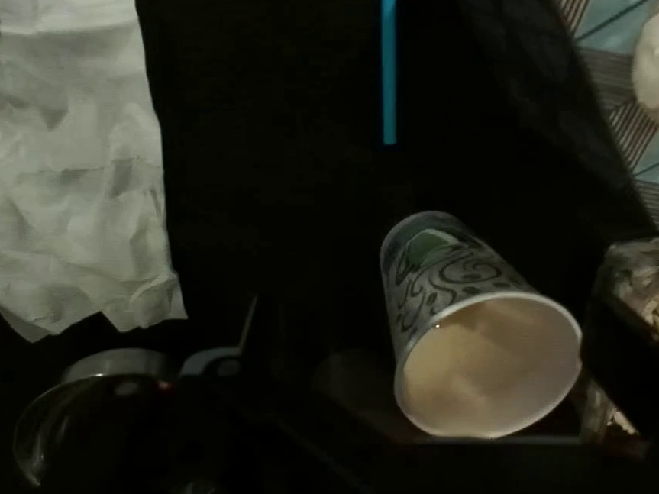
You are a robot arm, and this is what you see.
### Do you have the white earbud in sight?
No

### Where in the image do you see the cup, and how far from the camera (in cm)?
<481, 339>, 29 centimetres

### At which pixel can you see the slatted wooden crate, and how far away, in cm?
Not found

